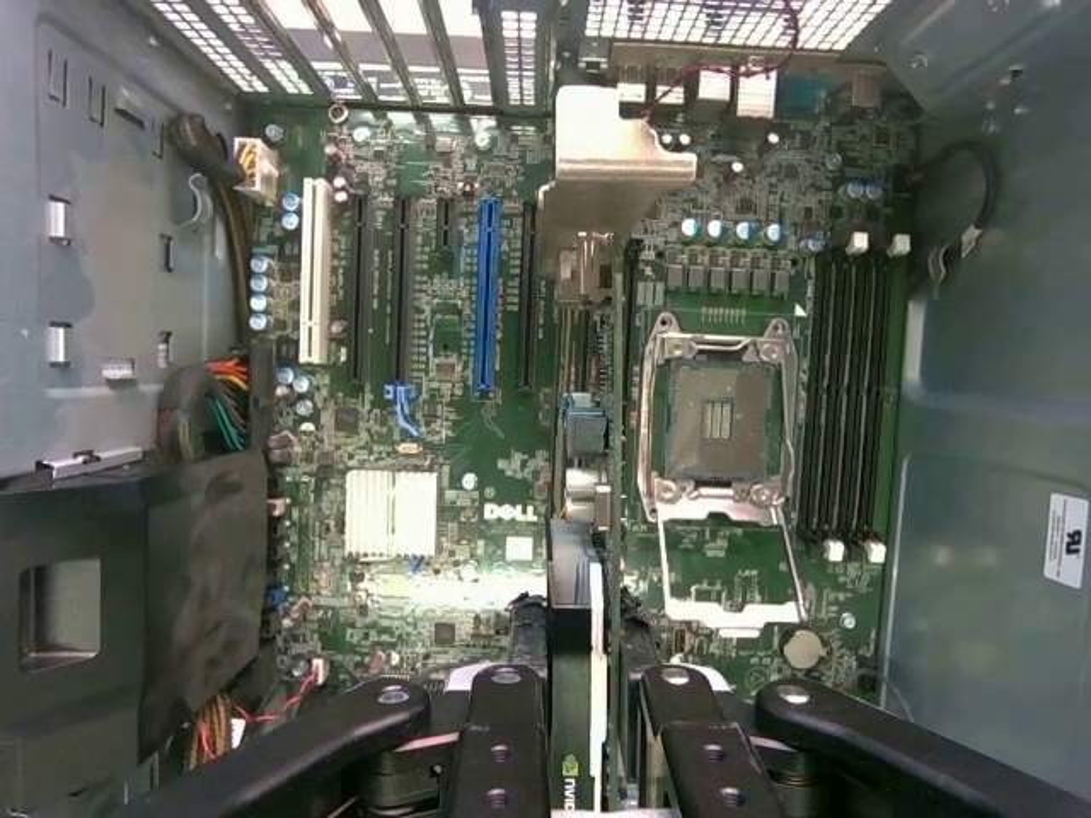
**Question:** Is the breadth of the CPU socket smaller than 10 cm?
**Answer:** yes

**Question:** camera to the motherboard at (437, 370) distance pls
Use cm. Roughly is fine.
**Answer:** 33 cm

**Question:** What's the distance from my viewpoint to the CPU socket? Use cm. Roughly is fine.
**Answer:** 33 cm

